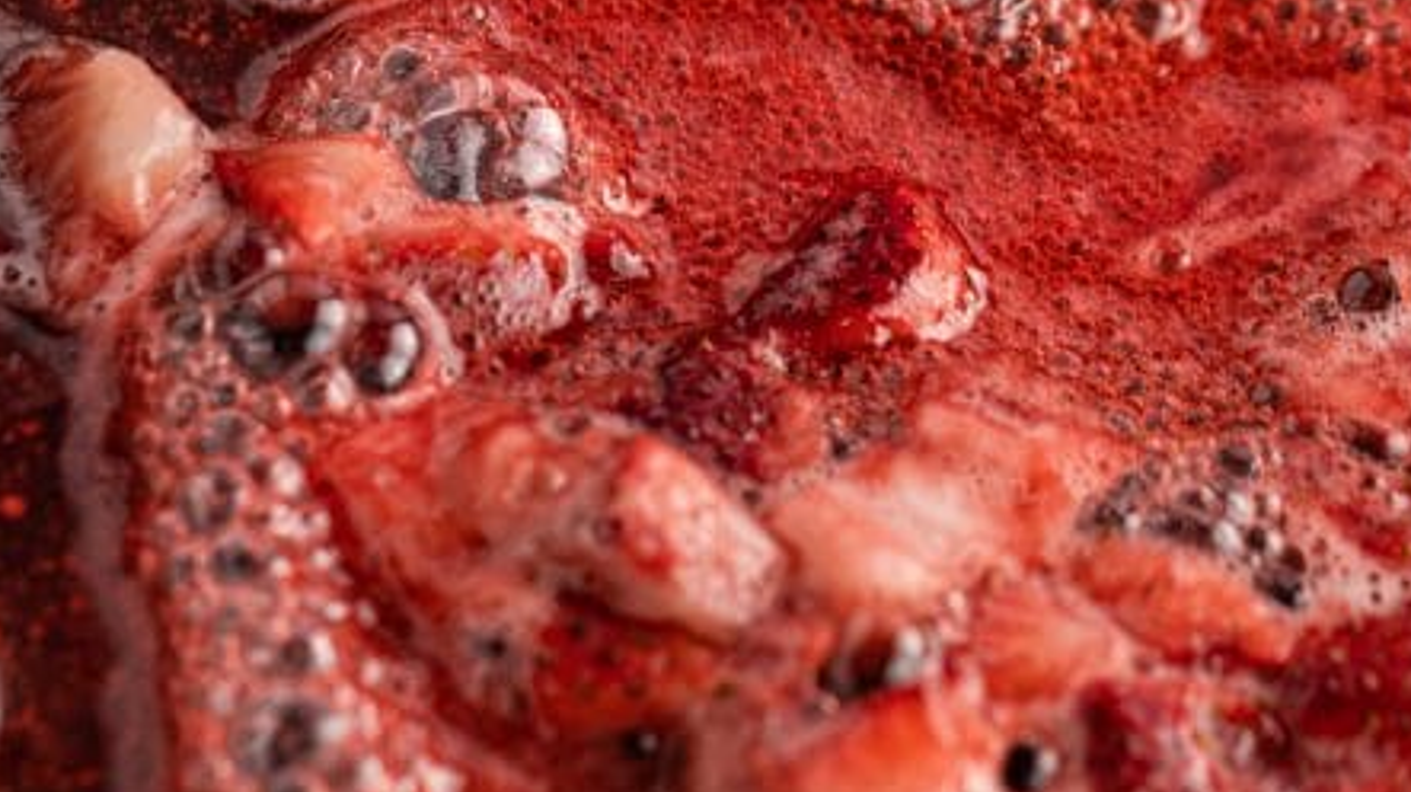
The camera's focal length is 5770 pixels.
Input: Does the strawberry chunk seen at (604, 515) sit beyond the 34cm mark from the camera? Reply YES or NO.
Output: YES
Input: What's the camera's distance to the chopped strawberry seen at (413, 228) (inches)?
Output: I'd estimate 17.6in.
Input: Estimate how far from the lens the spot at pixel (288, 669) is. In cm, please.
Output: 42.0cm.
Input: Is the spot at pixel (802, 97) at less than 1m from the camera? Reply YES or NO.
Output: YES
